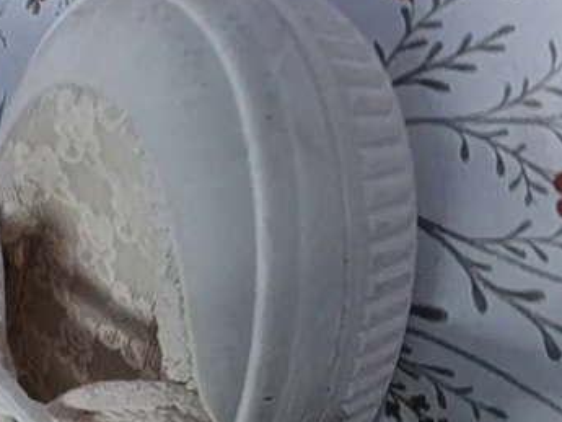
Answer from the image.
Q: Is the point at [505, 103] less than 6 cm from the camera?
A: no
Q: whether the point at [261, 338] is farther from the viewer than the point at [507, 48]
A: no
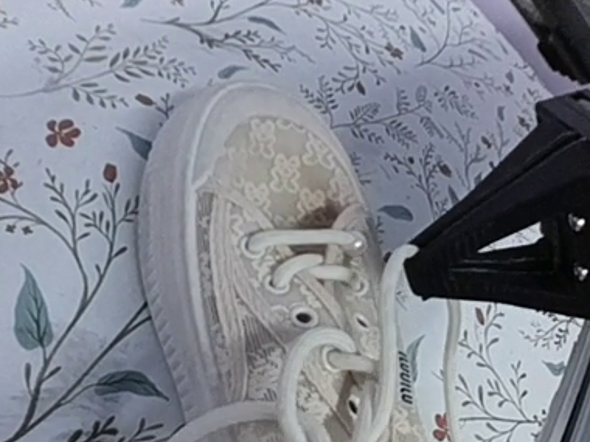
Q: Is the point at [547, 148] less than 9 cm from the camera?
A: no
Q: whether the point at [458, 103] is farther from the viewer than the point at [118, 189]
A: yes
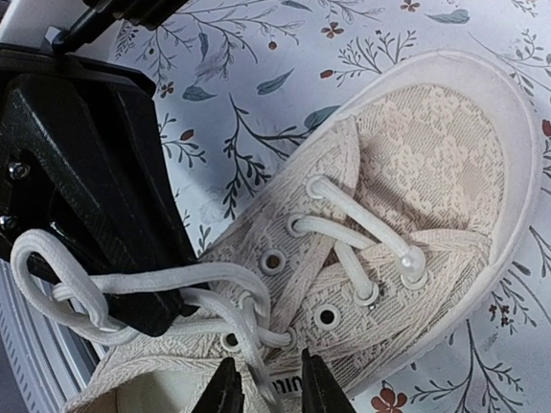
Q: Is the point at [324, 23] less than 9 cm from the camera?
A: no
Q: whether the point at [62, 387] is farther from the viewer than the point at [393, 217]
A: yes
